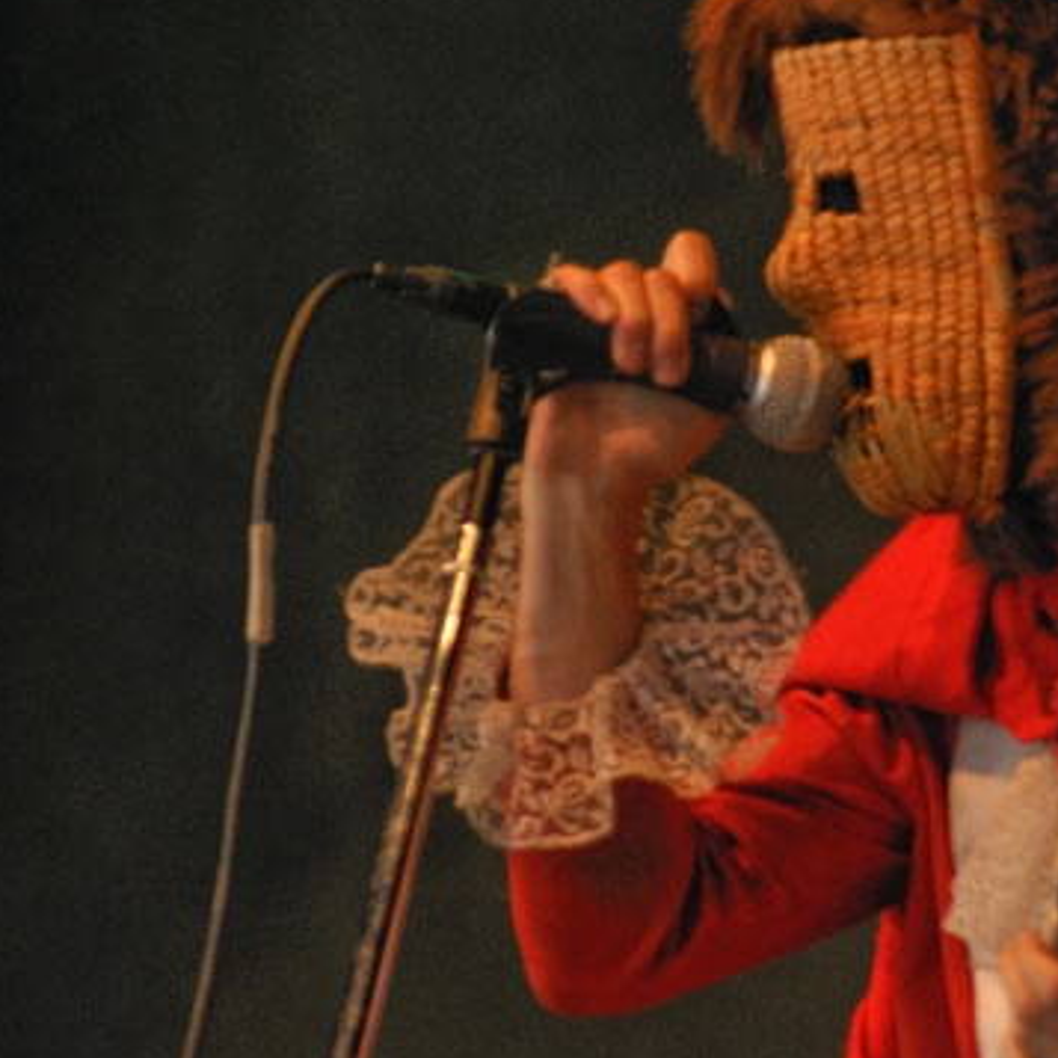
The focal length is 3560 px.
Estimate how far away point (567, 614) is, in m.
1.893
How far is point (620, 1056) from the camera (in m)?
2.695
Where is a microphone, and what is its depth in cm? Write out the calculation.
Position in the image: (579, 354)
Edge pixels: (371, 277), (840, 407)
Size in the image = √((840 − 371)² + (407 − 277)²) = 487 px
True size ≈ 24.6 cm
Distance = focal length × true size / size in the image = 3560 × 24.6 / 487 = 179.8 cm
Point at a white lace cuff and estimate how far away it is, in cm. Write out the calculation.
Position in the image: (635, 703)
Edge pixels: (392, 715), (807, 614)
Size in the image = √((807 − 392)² + (715 − 614)²) = 427 px
True size ≈ 23.0 cm
Distance = focal length × true size / size in the image = 3560 × 23.0 / 427 = 191.8 cm
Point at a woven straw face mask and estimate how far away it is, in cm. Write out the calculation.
Position in the image: (902, 265)
Edge pixels: (866, 40), (943, 508)
Size in the image = √((943 − 866)² + (508 − 40)²) = 474 px
True size ≈ 24.4 cm
Distance = focal length × true size / size in the image = 3560 × 24.4 / 474 = 183.3 cm
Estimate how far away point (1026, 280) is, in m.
1.813
